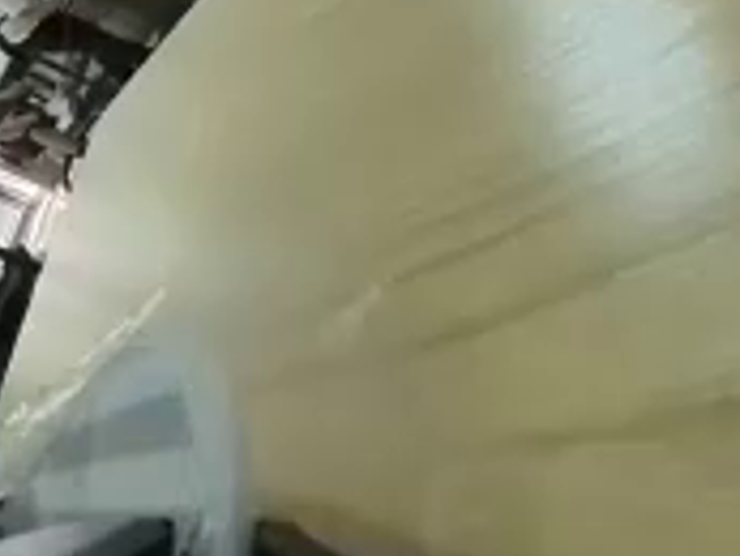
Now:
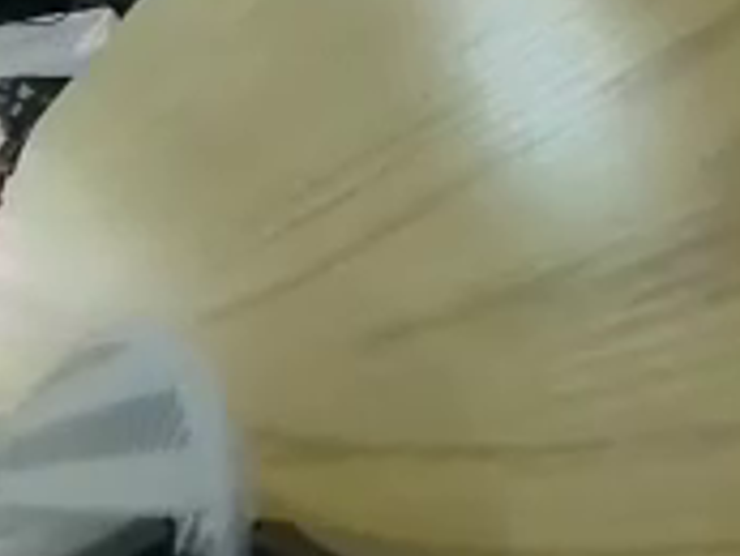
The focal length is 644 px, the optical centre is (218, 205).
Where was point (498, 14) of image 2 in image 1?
[696, 17]
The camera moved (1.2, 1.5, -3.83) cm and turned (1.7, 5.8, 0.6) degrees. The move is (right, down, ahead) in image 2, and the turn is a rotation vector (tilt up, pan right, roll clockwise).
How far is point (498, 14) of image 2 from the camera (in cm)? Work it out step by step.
Same point in image 1: (696, 17)
Lens distortion: too large to triangulate
Depth by eye: about 16.6 cm
